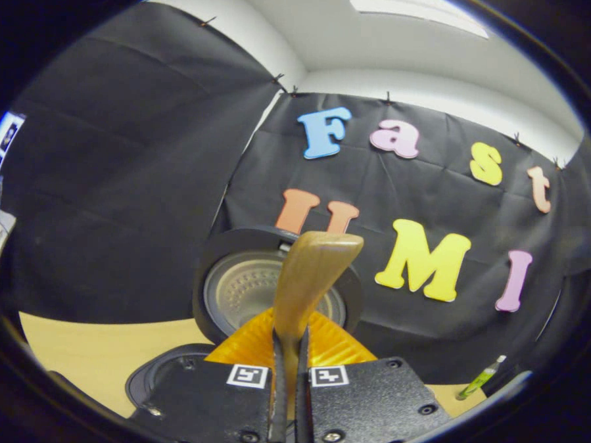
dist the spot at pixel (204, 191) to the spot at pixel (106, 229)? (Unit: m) Around 0.491 m.
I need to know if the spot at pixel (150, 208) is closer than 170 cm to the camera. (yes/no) Yes
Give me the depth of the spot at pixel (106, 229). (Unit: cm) 59.8 cm, roughly.
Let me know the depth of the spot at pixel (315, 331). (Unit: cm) Roughly 10.5 cm.
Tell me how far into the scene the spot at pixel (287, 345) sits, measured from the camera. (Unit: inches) I'd estimate 3.7 in.
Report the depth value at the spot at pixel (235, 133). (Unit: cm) The spot at pixel (235, 133) sits about 94.7 cm away.
